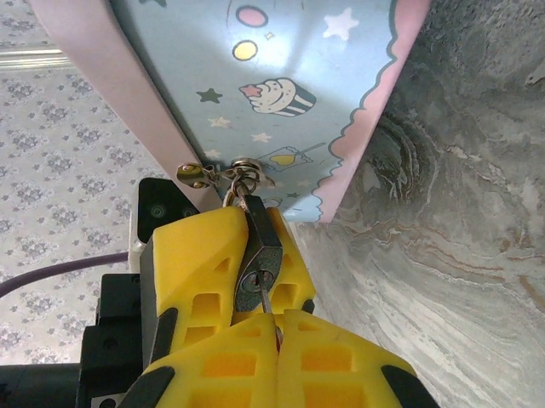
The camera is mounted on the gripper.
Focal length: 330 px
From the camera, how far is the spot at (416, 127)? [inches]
5.9 inches.

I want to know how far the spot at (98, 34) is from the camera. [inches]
2.8 inches.

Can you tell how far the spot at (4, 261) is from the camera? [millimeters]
655 millimeters.

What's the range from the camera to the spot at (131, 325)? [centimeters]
14.3 centimeters.

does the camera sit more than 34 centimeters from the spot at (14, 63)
Yes.

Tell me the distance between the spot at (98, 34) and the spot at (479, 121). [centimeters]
11.7 centimeters.

